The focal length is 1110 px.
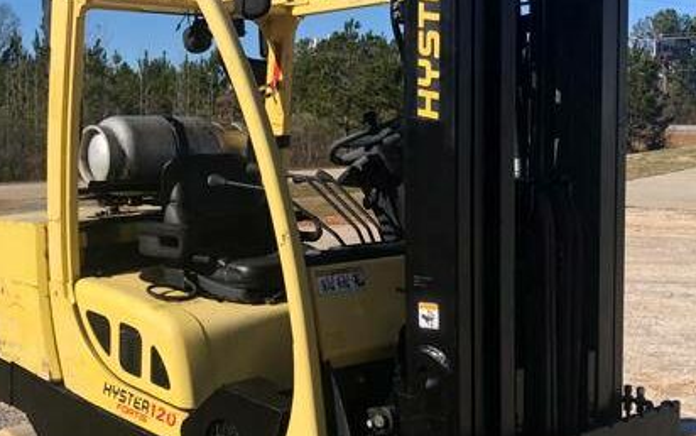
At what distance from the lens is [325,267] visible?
12.9 ft

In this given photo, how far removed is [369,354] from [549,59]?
1.21m

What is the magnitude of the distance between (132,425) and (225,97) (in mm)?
1330

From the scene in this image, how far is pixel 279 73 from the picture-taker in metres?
4.94

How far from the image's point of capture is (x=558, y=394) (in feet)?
12.3

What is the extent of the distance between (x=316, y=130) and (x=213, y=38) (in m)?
5.89

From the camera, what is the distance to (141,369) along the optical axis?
4082mm

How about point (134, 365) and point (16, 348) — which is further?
point (16, 348)

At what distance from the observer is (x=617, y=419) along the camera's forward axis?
398cm

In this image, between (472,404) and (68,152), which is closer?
(472,404)

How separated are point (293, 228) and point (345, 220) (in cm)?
112

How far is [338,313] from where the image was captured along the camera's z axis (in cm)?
395

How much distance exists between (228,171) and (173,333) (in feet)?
2.54

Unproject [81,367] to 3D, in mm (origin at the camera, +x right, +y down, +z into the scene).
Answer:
(-1071, 601, 4413)

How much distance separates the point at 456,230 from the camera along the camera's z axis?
11.2 ft

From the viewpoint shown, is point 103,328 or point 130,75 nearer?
point 103,328

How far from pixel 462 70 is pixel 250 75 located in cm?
66

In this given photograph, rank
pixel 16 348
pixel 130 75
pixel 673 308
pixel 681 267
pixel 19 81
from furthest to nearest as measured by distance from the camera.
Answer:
1. pixel 19 81
2. pixel 130 75
3. pixel 681 267
4. pixel 673 308
5. pixel 16 348

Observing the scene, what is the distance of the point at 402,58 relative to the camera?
3507 mm

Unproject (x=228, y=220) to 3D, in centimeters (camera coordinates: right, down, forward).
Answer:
(-46, 1, 427)

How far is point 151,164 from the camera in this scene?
4.64 m

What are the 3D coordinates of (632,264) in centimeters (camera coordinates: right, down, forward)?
(397, 66, 1579)

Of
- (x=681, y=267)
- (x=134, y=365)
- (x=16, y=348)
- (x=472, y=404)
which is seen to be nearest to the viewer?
(x=472, y=404)
